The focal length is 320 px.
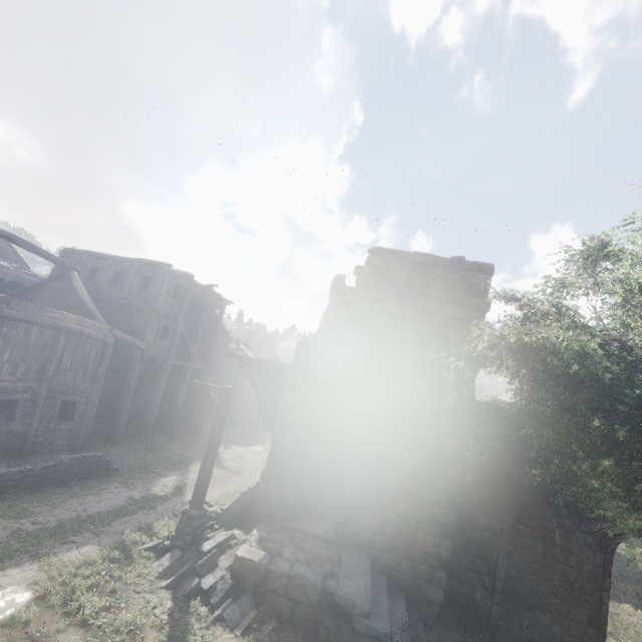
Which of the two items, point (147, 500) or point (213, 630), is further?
point (147, 500)

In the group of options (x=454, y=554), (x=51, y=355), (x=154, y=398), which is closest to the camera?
(x=454, y=554)

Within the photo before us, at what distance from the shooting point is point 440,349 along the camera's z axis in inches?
415

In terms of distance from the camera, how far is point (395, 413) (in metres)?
10.4

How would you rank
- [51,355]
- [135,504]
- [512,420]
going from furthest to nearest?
[51,355]
[135,504]
[512,420]

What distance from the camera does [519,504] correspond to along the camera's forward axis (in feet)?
33.6

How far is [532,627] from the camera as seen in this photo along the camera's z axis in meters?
10.7

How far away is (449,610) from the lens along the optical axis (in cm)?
965

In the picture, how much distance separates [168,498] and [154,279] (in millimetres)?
12766

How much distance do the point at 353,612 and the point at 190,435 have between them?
19.7m

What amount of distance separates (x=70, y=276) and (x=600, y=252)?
23.2m

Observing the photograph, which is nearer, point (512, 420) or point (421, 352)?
point (512, 420)

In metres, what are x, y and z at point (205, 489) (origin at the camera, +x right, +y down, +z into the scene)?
(-3.42, 4.96, 9.48)

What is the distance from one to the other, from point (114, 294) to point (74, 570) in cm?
1666

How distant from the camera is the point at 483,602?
9.92 meters

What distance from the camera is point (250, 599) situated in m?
7.57

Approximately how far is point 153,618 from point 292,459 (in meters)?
4.92

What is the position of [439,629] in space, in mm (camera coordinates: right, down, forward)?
(3365, 8731, 9086)

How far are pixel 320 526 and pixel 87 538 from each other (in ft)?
21.5

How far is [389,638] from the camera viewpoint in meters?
7.42

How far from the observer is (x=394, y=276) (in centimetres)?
1127

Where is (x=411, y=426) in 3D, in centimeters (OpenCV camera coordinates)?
(289, 336, 1020)

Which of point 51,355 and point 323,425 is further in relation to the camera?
point 51,355
